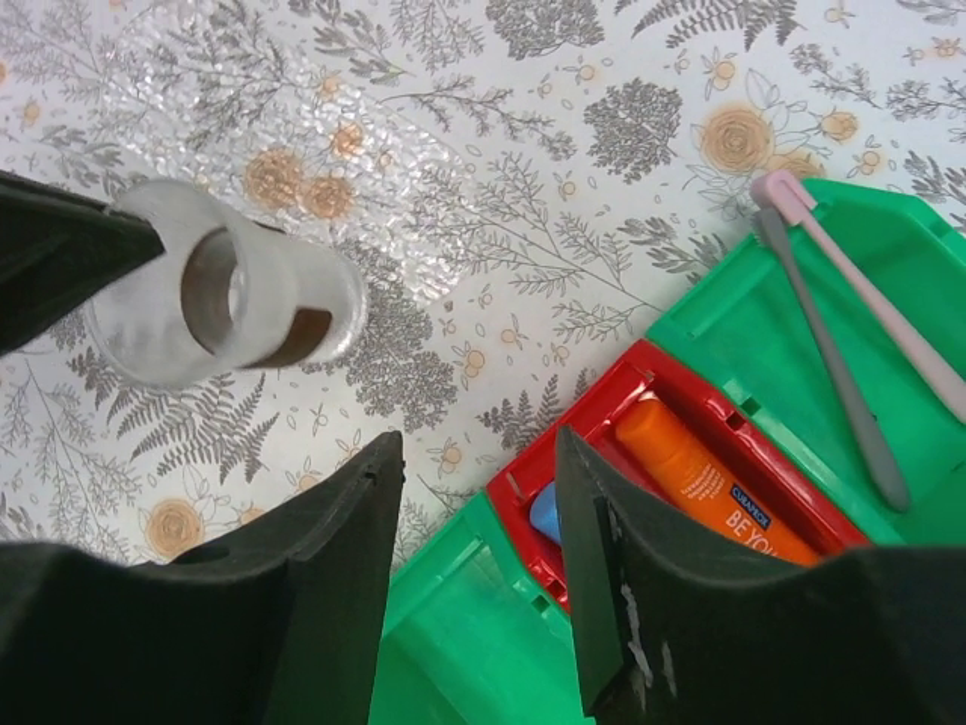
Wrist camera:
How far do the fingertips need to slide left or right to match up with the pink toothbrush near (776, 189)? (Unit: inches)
5.6 in right.
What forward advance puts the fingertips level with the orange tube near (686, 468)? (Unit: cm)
About 6.9 cm.
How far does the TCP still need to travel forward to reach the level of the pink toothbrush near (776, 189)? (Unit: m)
About 0.170 m.
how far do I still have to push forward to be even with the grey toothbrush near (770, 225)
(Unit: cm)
About 16.0 cm.
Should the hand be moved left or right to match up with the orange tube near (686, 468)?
Right.
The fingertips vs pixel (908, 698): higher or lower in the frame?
Higher.
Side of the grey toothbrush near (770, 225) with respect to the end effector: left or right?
Right.
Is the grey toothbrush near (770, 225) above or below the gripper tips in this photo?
Above.
